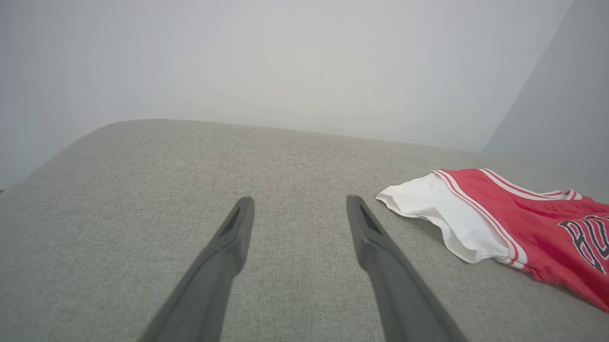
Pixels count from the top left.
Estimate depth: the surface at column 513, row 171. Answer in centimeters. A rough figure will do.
42 cm.
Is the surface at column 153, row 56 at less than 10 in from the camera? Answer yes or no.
No.
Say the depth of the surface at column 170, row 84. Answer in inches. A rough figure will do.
23 in.
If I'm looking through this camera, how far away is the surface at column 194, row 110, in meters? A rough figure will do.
0.62 m.
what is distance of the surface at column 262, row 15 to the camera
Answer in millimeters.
498 mm.
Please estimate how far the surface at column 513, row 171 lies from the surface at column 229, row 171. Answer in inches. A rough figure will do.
19 in.
